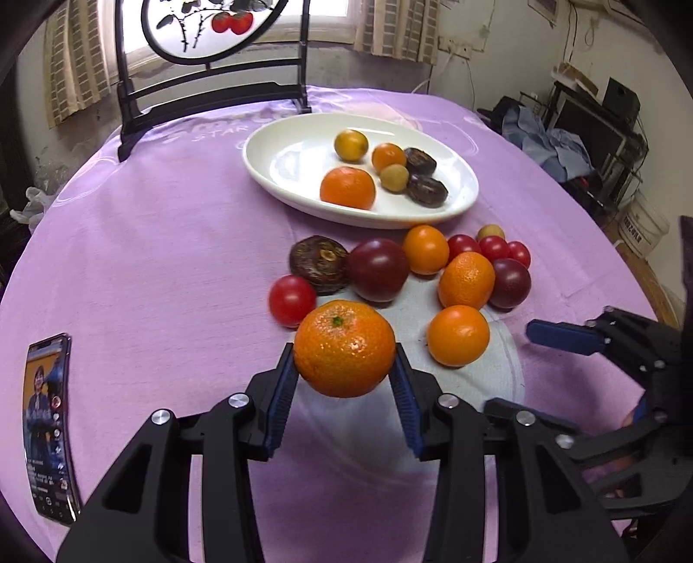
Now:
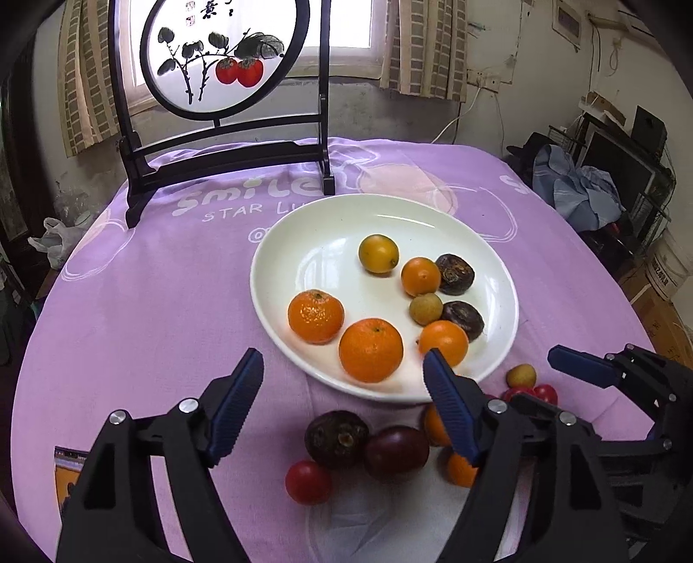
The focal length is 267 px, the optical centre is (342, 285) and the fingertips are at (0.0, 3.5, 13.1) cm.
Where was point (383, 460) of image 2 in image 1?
[365, 274]
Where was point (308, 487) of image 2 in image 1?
[293, 298]
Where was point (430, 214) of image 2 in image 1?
[396, 127]
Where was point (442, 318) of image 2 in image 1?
[409, 181]
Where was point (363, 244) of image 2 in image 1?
[337, 136]
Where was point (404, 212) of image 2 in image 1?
[373, 127]
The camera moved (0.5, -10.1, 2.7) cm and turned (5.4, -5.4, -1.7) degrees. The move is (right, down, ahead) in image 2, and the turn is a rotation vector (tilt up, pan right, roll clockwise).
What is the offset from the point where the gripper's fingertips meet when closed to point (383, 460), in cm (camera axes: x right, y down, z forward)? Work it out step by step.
Same point in image 1: (365, 274)
Lens distortion: too large to triangulate
Depth ≈ 13.1 cm
Right of the camera ≈ 2.4 cm
Down from the camera ≈ 10.3 cm
Offset = (right, down, depth) - fingertips = (2.4, 10.3, 13.1) - (0.0, 3.5, 13.1) = (2.4, 6.8, 0.0) cm
Would the fingertips close on that exact spot? no
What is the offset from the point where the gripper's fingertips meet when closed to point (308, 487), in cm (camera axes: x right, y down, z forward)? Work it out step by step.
Same point in image 1: (293, 298)
Lens distortion: too large to triangulate
Depth ≈ 12.3 cm
Right of the camera ≈ -2.0 cm
Down from the camera ≈ 11.9 cm
Offset = (right, down, depth) - fingertips = (-2.0, 11.9, 12.3) - (0.0, 3.5, 13.1) = (-2.0, 8.4, -0.8) cm
Would the fingertips close on that exact spot? no
